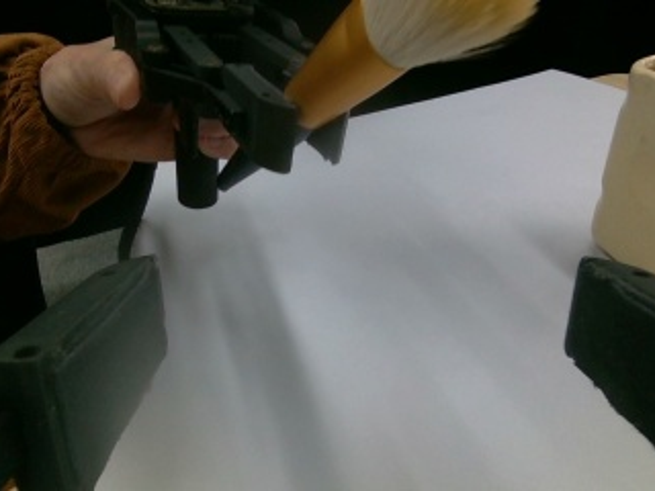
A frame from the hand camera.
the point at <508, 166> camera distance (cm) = 37.2
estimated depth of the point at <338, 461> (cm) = 19.1
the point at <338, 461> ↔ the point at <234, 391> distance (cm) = 6.6
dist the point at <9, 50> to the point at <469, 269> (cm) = 29.0
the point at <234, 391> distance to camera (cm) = 22.7
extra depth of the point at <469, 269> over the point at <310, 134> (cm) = 12.1
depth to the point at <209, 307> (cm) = 28.2
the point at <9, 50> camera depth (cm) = 23.7
